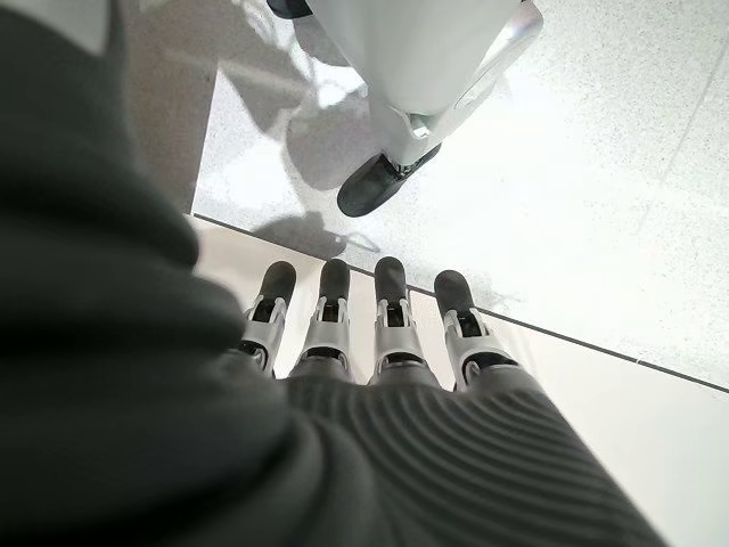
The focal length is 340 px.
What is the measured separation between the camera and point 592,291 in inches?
21.57

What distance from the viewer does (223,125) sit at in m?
0.577

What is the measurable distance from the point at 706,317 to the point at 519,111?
0.449m

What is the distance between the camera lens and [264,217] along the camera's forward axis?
594 millimetres

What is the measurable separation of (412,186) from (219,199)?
338mm

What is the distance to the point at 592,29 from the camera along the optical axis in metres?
0.458

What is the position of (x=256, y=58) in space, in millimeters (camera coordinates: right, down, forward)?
(-126, -346, 543)

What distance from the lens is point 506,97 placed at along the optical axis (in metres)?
0.499

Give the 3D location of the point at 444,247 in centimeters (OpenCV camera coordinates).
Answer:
(18.6, -4.6, 57.4)

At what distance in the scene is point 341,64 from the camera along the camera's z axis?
1.712 ft

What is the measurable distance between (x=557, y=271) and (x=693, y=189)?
0.701 ft

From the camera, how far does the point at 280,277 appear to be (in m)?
0.135

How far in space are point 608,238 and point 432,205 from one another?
275 millimetres

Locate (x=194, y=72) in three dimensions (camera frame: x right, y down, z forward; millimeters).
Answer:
(-236, -338, 565)

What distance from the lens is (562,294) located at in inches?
21.90

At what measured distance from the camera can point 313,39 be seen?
51.9 cm

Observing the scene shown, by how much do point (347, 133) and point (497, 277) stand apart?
1.127ft

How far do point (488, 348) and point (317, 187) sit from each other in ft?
1.670
